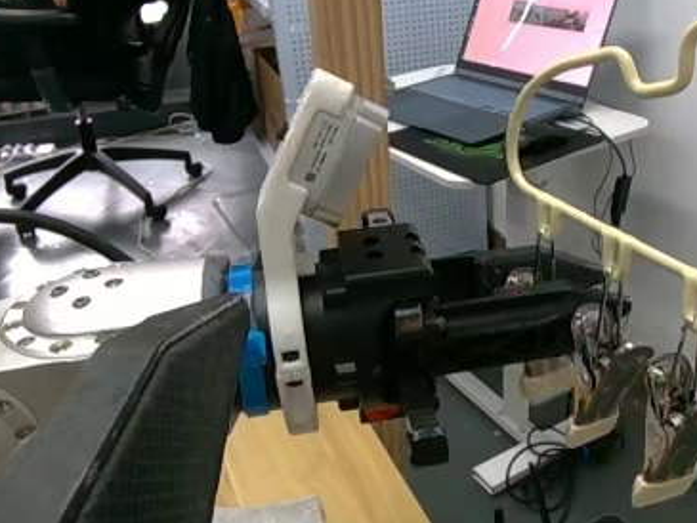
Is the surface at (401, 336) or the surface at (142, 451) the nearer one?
the surface at (142, 451)
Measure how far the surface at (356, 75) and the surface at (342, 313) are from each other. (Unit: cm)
approximately 29 cm
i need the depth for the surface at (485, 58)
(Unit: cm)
approximately 145 cm
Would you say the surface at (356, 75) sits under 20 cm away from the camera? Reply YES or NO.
NO
